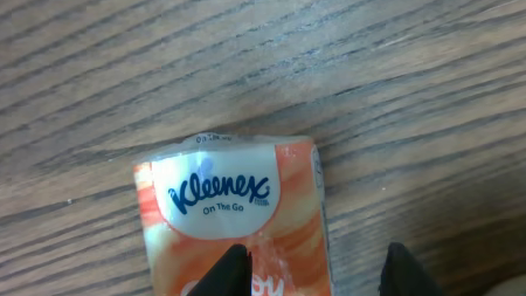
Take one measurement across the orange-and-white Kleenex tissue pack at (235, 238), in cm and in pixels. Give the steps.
True size ~ 5.0 cm
Endpoints: (146, 247), (324, 231)
Size in pixels = sqrt((324 - 146)**2 + (247 - 231)**2) = 179 px
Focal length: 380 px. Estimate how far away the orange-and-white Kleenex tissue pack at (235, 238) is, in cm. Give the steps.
Depth = focal length * true size / size in pixels = 380 * 5.0 / 179 = 10.6 cm
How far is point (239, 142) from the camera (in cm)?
11.1
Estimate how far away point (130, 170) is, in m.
0.129
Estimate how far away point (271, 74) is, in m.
0.131
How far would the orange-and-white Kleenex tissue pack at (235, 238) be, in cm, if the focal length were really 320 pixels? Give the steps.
Depth = focal length * true size / size in pixels = 320 * 5.0 / 179 = 8.9 cm
